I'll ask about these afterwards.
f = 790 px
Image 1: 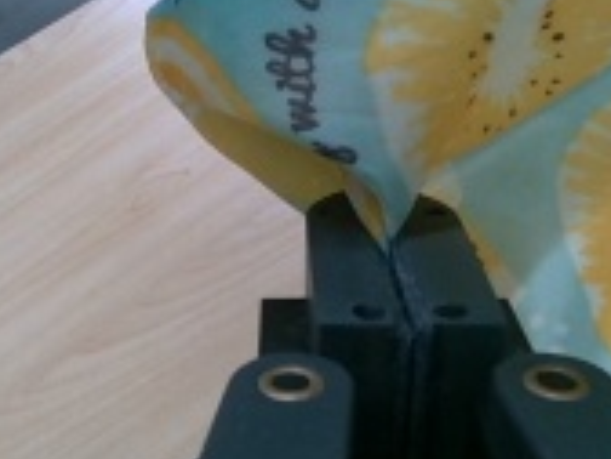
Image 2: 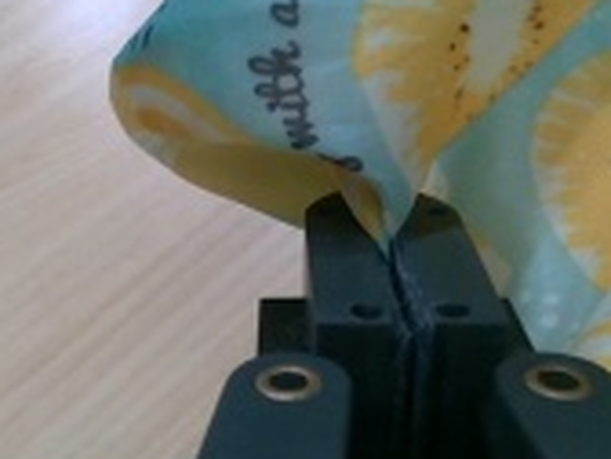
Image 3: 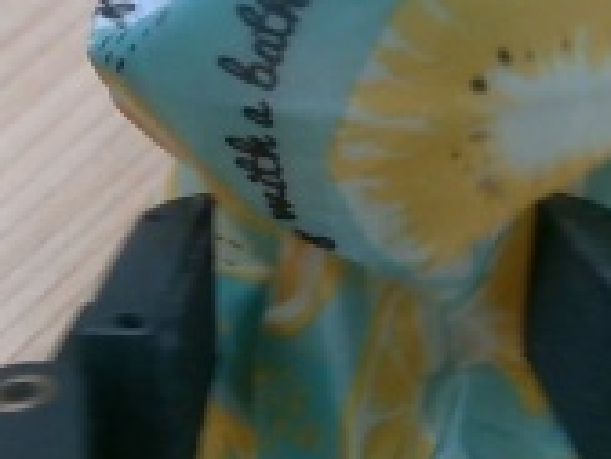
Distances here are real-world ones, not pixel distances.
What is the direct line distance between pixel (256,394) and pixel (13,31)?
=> 12.3 cm
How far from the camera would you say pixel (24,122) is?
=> 17.6 cm
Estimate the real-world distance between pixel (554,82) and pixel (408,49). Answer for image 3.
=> 1.9 cm
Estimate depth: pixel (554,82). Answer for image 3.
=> 9.6 cm
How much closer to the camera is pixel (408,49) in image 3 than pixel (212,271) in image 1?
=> 21.9 cm
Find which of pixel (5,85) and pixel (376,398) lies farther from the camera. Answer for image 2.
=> pixel (5,85)
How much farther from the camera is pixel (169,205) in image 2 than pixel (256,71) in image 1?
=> 20.0 cm
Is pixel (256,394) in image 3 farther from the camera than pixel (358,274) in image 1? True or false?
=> true
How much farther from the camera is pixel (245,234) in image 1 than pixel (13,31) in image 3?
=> 12.8 cm
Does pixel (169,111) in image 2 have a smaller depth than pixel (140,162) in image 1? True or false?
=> true
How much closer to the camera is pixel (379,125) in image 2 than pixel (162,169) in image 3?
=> 6.9 cm
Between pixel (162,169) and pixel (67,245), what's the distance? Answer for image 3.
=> 2.5 cm
